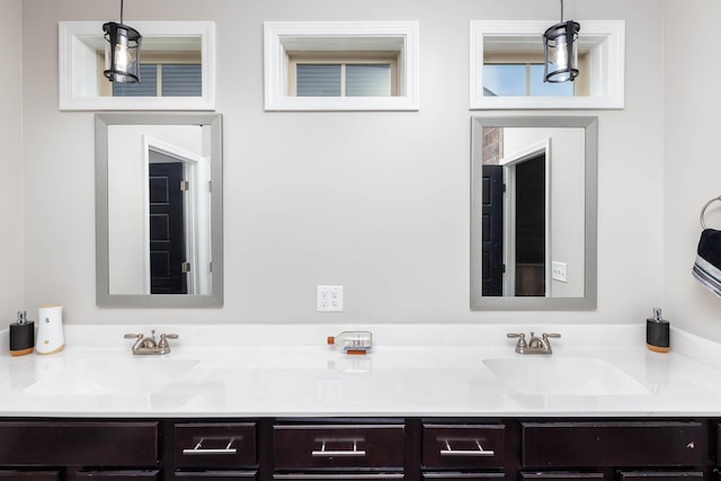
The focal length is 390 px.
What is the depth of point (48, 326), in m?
1.71
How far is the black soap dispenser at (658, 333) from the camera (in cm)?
170.9
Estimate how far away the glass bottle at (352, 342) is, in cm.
170.2
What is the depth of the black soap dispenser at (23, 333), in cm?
168.2
